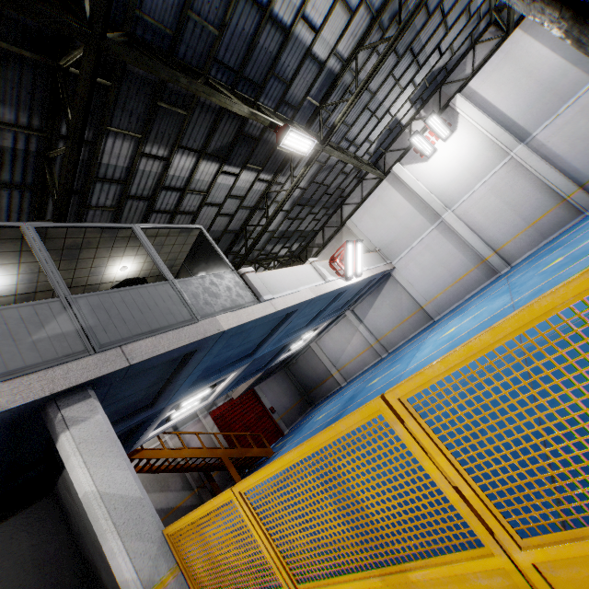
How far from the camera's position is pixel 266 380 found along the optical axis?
22.2 meters

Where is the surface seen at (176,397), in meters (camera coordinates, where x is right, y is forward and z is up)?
(-3.45, 8.60, -3.00)

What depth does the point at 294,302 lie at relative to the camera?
884 centimetres

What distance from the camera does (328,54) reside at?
30.2 ft

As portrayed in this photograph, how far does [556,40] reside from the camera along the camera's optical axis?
1232 cm

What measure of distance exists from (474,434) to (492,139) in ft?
50.3

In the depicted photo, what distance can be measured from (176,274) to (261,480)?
8.32m

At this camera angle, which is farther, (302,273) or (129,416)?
(302,273)

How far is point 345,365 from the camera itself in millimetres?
20984

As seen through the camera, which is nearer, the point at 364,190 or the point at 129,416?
the point at 129,416

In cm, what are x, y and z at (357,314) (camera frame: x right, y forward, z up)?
(423, 1977, -133)

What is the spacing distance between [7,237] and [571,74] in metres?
19.8

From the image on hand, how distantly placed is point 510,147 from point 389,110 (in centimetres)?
577

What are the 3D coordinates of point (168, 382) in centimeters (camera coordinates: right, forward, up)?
(-310, 727, -217)

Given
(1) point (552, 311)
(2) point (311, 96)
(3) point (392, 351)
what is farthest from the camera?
(3) point (392, 351)

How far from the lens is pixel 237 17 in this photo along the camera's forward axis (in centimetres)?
681

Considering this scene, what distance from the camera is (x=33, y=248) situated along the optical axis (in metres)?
5.21

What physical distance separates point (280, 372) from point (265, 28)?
20.7m

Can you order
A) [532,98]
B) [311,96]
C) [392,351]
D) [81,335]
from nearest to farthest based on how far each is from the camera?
[81,335], [311,96], [532,98], [392,351]

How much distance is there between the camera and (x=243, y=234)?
47.4ft

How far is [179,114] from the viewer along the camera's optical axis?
7.74 meters

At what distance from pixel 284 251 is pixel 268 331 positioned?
394 inches

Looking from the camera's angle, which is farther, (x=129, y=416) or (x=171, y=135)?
(x=171, y=135)
